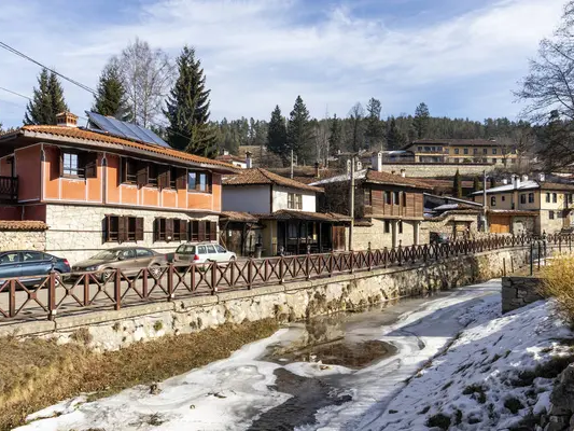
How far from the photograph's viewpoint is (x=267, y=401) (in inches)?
367

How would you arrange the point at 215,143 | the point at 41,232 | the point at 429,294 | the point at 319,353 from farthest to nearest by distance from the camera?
the point at 215,143
the point at 429,294
the point at 41,232
the point at 319,353

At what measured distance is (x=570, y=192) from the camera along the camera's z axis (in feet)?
179

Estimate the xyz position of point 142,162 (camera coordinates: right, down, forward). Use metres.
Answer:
(-7.28, -2.70, 23.33)

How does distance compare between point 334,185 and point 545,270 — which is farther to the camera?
point 334,185

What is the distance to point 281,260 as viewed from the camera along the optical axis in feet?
55.2

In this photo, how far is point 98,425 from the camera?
7.93m

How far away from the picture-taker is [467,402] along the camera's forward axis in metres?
6.74

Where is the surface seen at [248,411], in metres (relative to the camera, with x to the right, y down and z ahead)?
(-0.74, 3.75, 8.80)

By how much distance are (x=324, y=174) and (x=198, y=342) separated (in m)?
40.5

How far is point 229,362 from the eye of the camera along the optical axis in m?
11.7

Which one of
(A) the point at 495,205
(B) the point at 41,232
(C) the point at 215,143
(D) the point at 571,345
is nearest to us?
(D) the point at 571,345

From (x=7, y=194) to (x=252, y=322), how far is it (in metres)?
12.8

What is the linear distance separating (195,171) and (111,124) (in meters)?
5.23

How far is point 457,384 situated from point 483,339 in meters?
3.33

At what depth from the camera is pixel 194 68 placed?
42.1 metres

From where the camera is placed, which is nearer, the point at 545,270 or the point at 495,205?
the point at 545,270

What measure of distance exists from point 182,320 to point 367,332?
20.6ft

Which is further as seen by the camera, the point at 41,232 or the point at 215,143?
the point at 215,143

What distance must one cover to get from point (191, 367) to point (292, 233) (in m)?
21.1

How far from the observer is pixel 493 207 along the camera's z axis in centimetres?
5946

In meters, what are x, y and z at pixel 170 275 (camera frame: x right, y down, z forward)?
(-3.23, 1.66, 12.81)

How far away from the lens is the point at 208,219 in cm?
2712
